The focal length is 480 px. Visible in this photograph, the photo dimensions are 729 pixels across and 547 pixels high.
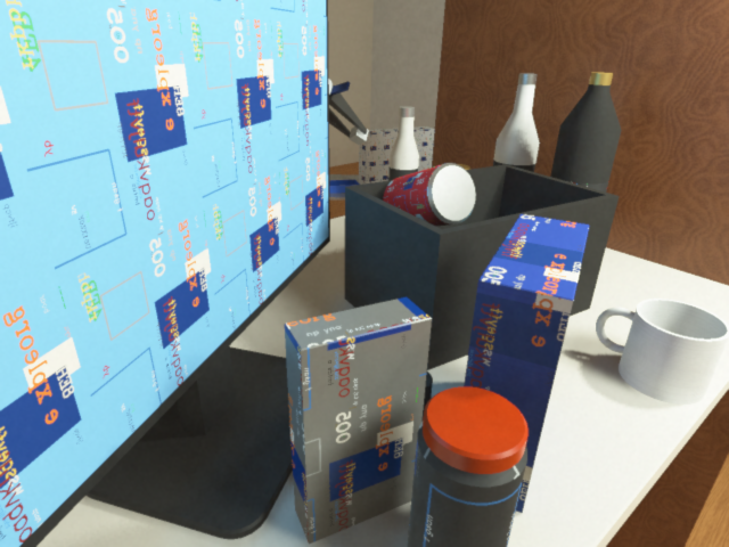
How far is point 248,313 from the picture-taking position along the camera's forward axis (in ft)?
1.569

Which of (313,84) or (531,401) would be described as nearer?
(531,401)

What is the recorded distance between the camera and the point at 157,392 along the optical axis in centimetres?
35.5

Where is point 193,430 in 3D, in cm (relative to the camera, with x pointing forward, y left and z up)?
(45.2, 16.1, -14.7)

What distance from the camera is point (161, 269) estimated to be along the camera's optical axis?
0.339m

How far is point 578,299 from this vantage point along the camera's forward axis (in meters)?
0.677

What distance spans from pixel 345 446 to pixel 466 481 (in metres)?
0.096

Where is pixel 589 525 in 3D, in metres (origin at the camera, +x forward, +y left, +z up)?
(0.385, -0.180, -0.202)

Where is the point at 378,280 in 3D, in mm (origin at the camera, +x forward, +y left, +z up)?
(617, -18, -9)

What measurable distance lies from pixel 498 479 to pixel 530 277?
0.135 metres

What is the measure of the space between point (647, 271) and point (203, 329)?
754 mm

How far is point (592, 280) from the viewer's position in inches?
26.72

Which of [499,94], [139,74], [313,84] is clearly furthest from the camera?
[499,94]

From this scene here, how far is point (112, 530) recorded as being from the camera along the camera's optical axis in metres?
0.372

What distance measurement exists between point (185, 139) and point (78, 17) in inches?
4.13

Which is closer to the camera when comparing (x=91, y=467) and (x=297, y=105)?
(x=91, y=467)

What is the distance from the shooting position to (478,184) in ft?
2.476

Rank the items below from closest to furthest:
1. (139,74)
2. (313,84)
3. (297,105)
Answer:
1. (139,74)
2. (297,105)
3. (313,84)

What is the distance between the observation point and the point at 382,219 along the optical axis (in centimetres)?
57.9

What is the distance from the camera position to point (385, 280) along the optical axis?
602 mm

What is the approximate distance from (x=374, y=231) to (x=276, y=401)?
0.236 metres

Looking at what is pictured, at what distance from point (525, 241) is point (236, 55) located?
11.09 inches
